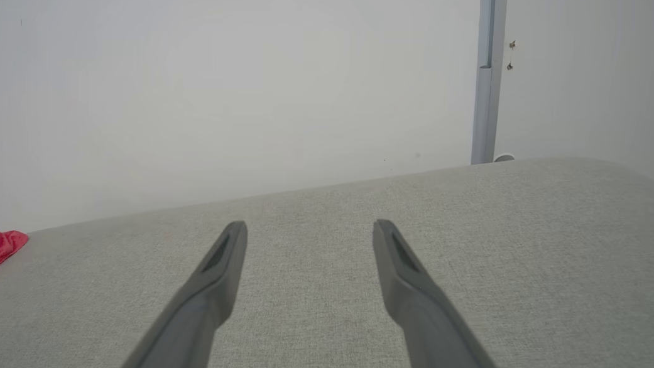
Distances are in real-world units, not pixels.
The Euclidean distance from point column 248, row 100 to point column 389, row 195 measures 325 millimetres.
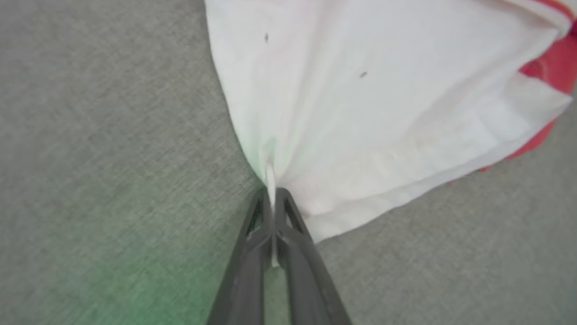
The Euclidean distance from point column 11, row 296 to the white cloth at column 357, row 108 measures 147 millimetres.
